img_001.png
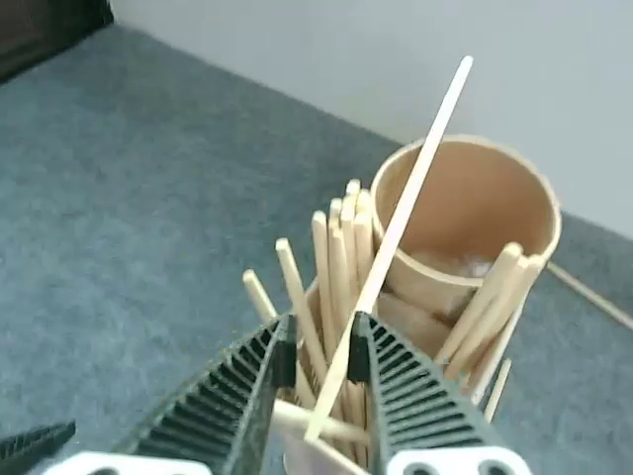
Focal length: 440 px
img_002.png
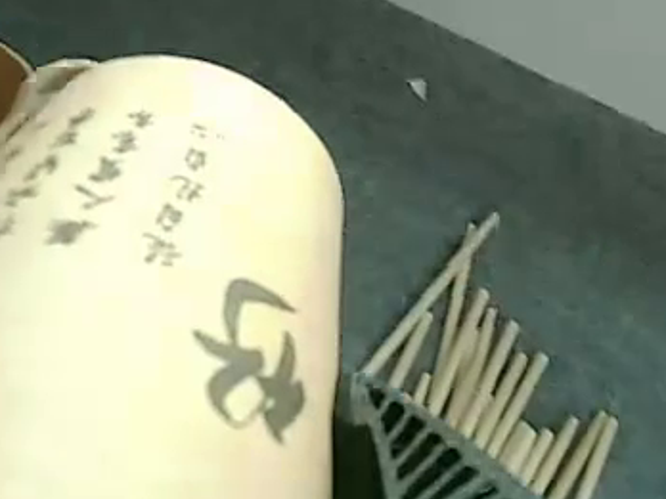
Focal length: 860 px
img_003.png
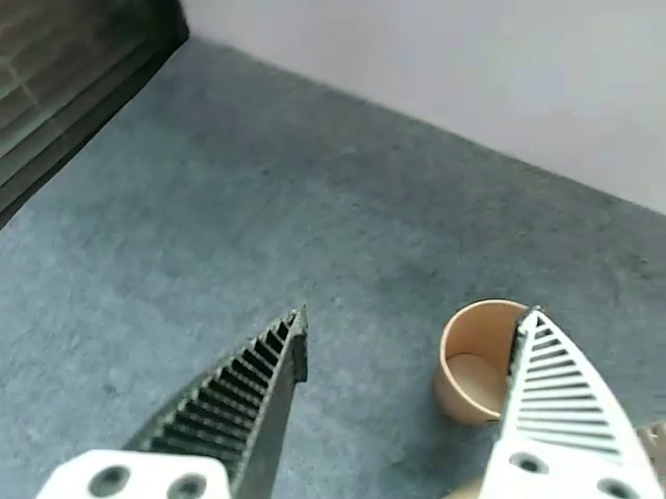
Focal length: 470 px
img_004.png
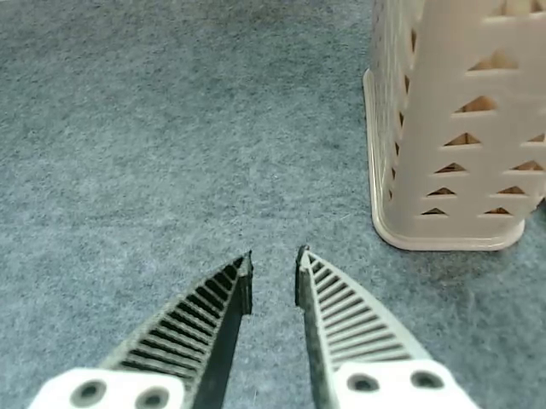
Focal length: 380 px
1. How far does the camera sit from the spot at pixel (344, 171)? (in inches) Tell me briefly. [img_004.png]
8.9 inches or so.
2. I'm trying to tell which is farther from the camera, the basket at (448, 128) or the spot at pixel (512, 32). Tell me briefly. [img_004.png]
I think the basket at (448, 128).
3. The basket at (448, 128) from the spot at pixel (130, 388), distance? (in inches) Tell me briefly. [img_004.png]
That's roughly 4.6 inches.
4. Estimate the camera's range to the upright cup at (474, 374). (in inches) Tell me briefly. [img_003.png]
I'd estimate 13.9 inches.
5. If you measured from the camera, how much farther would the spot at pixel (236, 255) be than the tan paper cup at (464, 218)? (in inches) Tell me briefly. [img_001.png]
About 5.8 inches further away.
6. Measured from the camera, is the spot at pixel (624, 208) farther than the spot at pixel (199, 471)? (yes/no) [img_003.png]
yes
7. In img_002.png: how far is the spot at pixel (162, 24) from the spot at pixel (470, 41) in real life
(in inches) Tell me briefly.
Looks like 7.0 inches.
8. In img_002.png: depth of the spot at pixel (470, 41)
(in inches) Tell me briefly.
Depth: 19.9 inches.
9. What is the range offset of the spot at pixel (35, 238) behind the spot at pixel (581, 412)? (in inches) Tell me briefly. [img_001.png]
The gap is 3.0 inches.
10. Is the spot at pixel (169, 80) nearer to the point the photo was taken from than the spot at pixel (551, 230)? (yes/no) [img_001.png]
no
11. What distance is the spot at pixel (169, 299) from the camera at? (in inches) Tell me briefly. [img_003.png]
Depth: 15.5 inches.
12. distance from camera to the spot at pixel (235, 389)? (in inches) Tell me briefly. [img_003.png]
3.9 inches from the camera.
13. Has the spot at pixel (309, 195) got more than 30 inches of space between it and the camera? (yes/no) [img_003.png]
no
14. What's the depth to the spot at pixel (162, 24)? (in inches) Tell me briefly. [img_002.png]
Around 19.3 inches.
